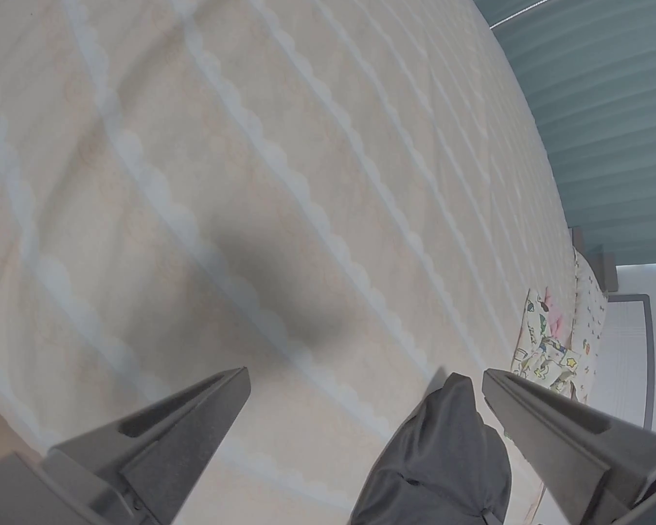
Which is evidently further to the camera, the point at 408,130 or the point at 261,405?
the point at 408,130

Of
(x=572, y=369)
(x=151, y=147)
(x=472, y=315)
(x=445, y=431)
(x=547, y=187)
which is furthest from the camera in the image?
(x=547, y=187)

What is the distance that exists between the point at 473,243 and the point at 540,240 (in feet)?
1.428

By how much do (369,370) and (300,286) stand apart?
9.4 cm

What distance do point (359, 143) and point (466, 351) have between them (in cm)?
27.9

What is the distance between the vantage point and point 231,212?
15.1 cm

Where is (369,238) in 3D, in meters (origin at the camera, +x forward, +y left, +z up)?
(0.208, -0.035, 0.020)

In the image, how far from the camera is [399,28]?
0.851ft

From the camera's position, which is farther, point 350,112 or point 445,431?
point 445,431

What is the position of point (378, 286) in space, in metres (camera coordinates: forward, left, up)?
(0.211, -0.042, -0.021)

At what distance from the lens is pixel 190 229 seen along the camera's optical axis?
0.138 meters

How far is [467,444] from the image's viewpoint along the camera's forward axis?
24.7 cm

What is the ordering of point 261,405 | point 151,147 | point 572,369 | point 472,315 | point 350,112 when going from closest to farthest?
point 151,147, point 261,405, point 350,112, point 472,315, point 572,369

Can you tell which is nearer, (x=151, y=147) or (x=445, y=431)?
(x=151, y=147)

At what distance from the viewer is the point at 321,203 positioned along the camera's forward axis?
18.5cm

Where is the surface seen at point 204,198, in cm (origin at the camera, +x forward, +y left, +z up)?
(14.2, 7.4, 3.7)

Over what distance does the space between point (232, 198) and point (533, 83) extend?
1.550 meters

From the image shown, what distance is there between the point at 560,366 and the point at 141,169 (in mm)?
695

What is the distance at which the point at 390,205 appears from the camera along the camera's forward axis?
22.4 cm

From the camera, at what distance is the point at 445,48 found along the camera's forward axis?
1.087 feet

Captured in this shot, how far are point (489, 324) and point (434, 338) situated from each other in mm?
152

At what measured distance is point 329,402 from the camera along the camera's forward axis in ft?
0.586

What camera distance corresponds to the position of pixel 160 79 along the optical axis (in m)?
0.124
